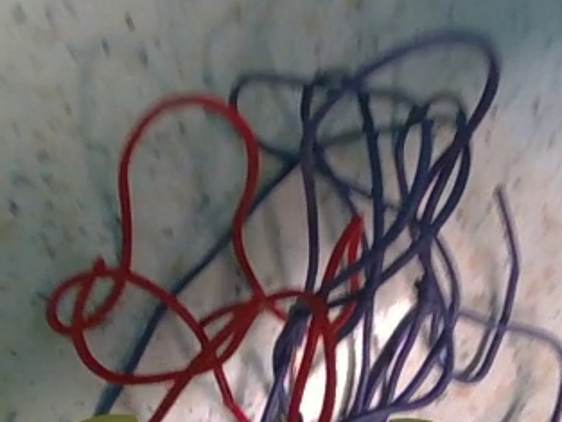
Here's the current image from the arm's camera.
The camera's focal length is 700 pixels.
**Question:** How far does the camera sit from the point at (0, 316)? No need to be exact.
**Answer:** Roughly 5 inches.

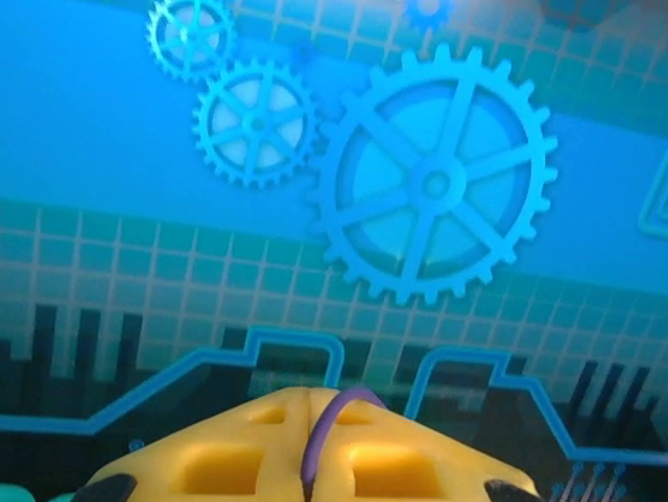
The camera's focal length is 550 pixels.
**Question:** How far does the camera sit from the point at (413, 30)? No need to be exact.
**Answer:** Roughly 21 inches.

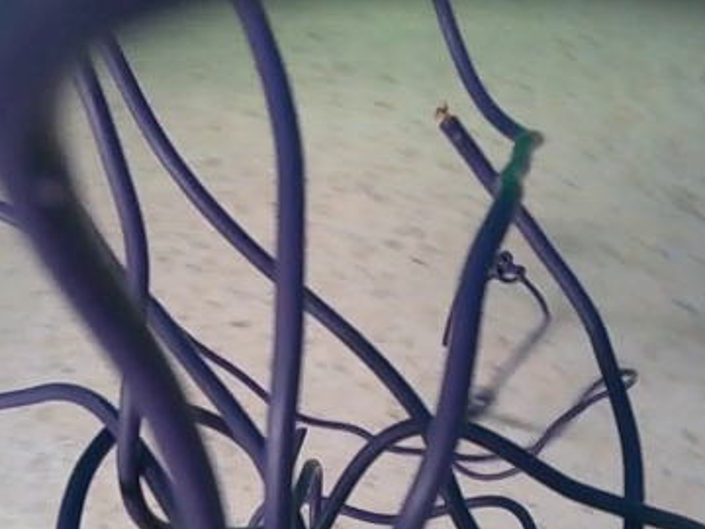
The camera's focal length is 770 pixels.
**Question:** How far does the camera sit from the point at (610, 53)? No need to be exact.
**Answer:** Roughly 10 inches.

